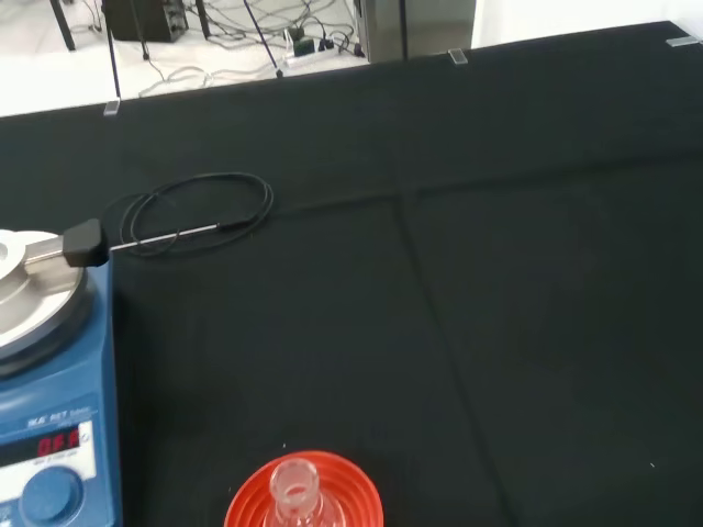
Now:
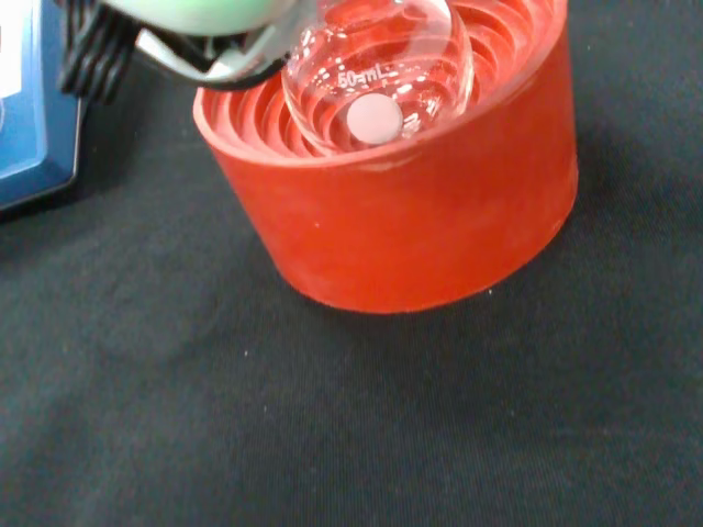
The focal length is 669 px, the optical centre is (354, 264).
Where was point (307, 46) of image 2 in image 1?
[277, 524]
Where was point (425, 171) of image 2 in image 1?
out of view
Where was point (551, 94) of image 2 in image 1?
out of view
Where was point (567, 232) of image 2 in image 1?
out of view
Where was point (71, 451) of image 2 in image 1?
out of view
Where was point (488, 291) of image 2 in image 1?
out of view
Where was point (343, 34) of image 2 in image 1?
[293, 521]
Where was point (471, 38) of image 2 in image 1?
[344, 502]
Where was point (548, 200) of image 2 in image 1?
out of view
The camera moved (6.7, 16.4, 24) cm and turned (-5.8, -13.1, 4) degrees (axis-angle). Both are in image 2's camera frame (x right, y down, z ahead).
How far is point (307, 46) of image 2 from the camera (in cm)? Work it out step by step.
Match in image 1: (277, 524)
Lens distortion: small
With the camera's turn undone = (277, 524) rotated by (5.8, 13.1, -4) degrees = (446, 448)
Disparity in y = 448 - 46 = 402 px
Pixels from centre = 448 - 264 = 184 px
Depth = (focal length * move down - pixels from centre * move ahead) / disparity = (669 * 16.4 - 184 * 24) / 402 = (10971.6 - 4416) / 402 = 6555.6 / 402 = 16.3 cm
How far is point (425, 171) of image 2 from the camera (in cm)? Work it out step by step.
Match in image 1: out of view, so can't triangulate
Depth by eye ~ 14.0 cm
